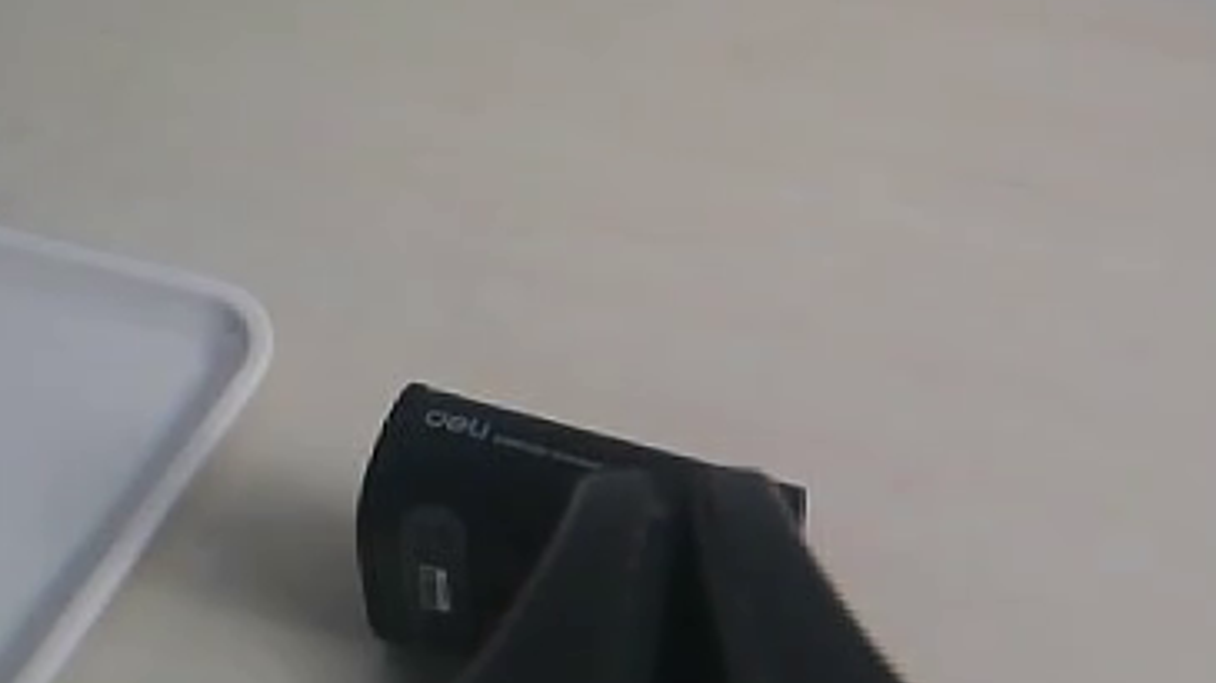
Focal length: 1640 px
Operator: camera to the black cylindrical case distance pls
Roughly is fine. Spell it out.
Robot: Thirty-four centimetres.
